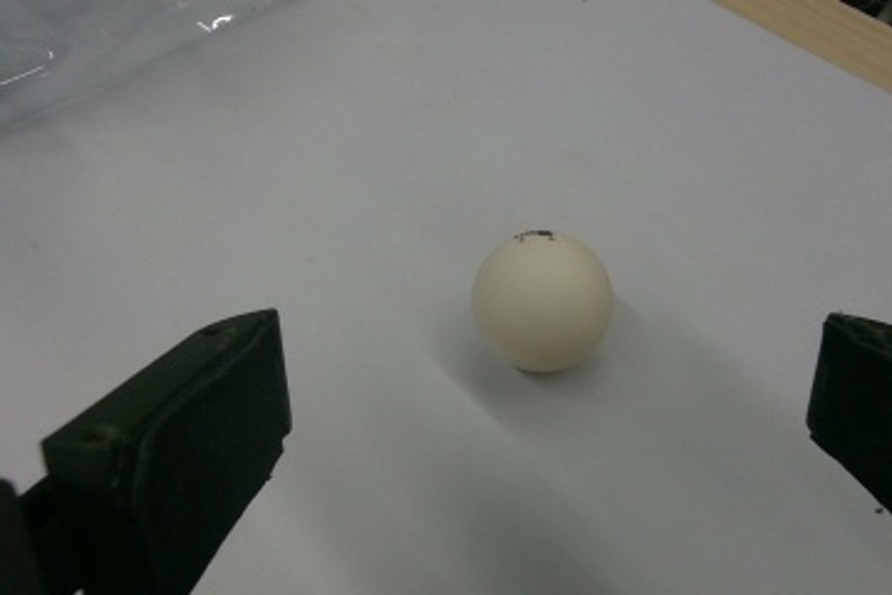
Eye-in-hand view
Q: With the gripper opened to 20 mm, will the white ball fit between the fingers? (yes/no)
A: No
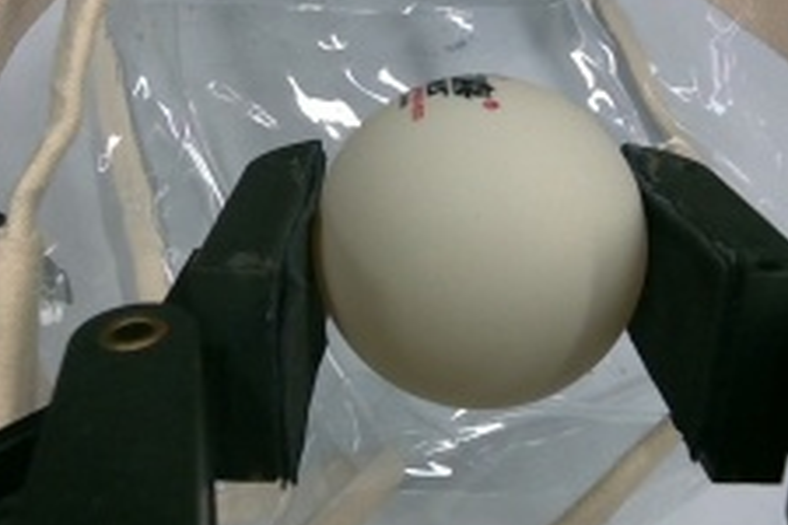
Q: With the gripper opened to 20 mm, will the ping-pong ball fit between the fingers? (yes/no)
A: No
